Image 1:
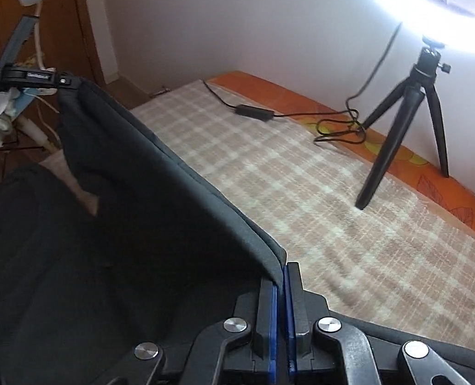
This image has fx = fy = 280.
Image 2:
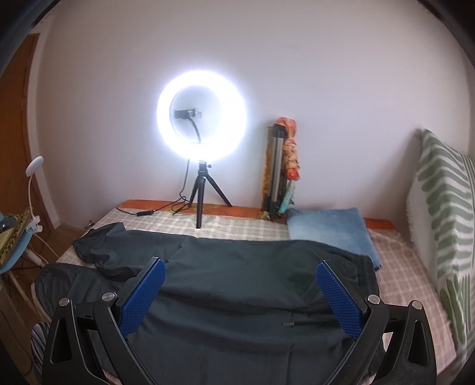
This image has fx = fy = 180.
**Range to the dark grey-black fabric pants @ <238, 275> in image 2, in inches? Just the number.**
14.9

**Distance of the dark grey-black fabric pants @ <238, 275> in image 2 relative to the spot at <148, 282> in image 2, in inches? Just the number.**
12.5

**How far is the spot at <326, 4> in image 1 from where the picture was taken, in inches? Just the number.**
14.5

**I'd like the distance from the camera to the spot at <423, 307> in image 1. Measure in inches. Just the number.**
8.8

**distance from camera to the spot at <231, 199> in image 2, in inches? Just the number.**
26.6

